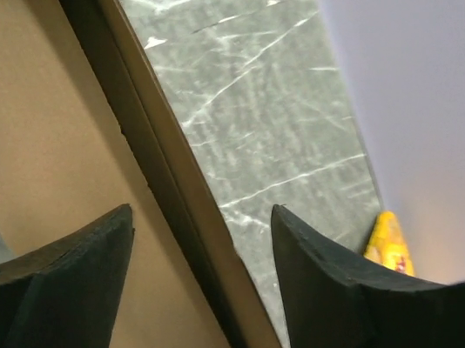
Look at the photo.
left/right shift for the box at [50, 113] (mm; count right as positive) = -59
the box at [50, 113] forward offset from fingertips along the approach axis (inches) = 0.9
